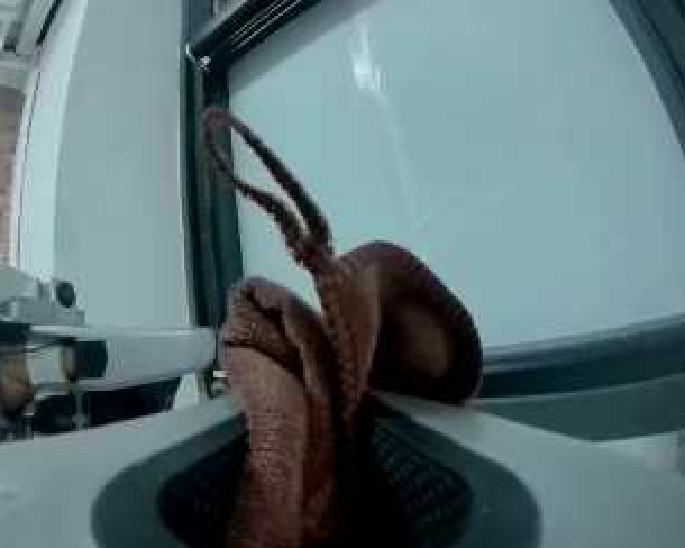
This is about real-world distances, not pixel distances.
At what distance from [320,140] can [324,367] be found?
0.609 metres

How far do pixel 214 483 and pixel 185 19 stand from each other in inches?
43.97

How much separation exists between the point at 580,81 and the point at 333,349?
1.745ft

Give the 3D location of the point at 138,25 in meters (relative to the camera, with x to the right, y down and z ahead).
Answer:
(-0.535, -0.628, 0.648)

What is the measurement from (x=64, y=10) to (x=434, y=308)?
2045mm

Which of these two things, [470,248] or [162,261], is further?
[162,261]

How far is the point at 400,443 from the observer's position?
0.271 feet

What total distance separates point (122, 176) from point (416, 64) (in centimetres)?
63.1

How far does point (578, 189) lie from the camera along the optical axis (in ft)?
1.325

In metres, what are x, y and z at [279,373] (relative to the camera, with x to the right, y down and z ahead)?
(-0.017, 0.027, 0.092)

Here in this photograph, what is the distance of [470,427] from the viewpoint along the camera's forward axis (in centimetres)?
7.9

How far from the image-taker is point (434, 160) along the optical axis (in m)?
0.510

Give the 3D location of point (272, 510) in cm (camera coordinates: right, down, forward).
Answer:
(-1.6, 6.0, 7.8)

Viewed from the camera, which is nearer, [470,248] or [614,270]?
[614,270]

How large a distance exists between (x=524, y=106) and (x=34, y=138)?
5.368 feet

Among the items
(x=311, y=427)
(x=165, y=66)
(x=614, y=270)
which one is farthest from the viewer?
(x=165, y=66)

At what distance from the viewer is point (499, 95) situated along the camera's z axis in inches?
17.58

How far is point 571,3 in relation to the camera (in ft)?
1.199

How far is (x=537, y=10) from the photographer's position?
0.395 m

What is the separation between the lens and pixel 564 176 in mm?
411

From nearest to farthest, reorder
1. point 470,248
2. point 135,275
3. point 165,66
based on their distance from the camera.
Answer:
point 470,248, point 135,275, point 165,66

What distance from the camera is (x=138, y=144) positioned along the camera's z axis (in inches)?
25.66

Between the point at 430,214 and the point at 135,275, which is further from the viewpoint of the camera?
the point at 135,275
